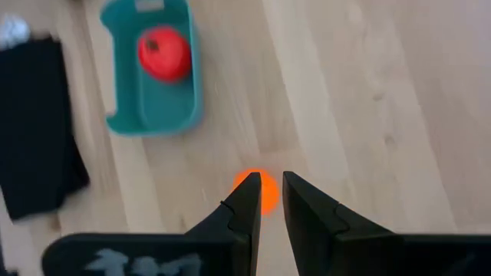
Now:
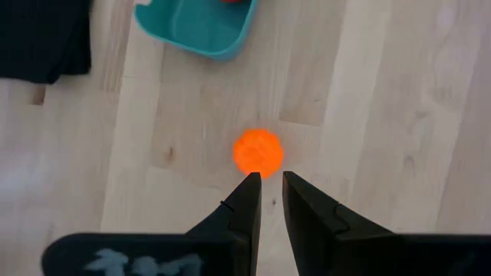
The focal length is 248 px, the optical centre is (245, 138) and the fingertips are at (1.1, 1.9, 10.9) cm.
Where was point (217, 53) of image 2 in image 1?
[186, 123]
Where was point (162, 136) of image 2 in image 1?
[169, 211]
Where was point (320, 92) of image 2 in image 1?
[285, 117]
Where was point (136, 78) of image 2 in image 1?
[129, 173]
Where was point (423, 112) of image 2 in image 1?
[379, 94]
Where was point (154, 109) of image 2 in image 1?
[154, 192]
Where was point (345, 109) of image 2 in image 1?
[313, 121]
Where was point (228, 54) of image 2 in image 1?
[193, 123]
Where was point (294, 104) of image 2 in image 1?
[269, 137]
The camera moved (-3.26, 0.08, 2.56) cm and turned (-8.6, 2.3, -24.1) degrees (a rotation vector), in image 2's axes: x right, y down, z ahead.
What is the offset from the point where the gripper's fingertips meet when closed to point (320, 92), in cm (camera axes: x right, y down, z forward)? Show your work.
Match in image 1: (285, 117)
Lens distortion: small
Corrected for the turn = (285, 117) rotated by (8.6, -2.3, 24.1) degrees = (289, 97)
Parallax in x = 289 - 320 = -31 px
Pixels from centre = 289 - 245 = 44 px
Depth = (focal length × move right - pixels from centre × move ahead) / parallax = (248 × (-3.26) - 44 × 2.56) / (-31) = (-808.48 - 112.64) / (-31) = -921.12 / (-31) = 29.7 cm
Right of the camera = (x - centre x) × depth / focal length = (320 - 245) × 29.7 / 248 = 9.0 cm
Down from the camera = (y - centre y) × depth / focal length = (92 - 138) × 29.7 / 248 = -5.5 cm
From the fingertips = (right, down, depth) - fingertips = (9.0, -5.5, 29.7) - (1.1, 1.9, 10.9) = (7.9, -7.4, 18.8) cm
If I closed now, would that point be between the fingertips? no
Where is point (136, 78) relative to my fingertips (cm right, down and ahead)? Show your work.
Match in image 1: (129, 173)
Lens distortion: small
Corrected for the turn = (129, 173) rotated by (8.6, -2.3, 24.1) degrees = (120, 83)
Parallax in x = 120 - 136 = -16 px
Pixels from centre = 120 - 245 = -125 px
Depth = (focal length × move right - pixels from centre × move ahead) / parallax = (248 × (-3.26) - (-125) × 2.56) / (-16) = (-808.48 - (-320)) / (-16) = -488.48 / (-16) = 30.5 cm
Right of the camera ≈ -13.6 cm
Down from the camera ≈ -7.4 cm
From the fingertips = (right, down, depth) - fingertips = (-13.6, -7.4, 30.5) - (1.1, 1.9, 10.9) = (-14.7, -9.3, 19.6) cm
If I closed now, would that point be between the fingertips? no
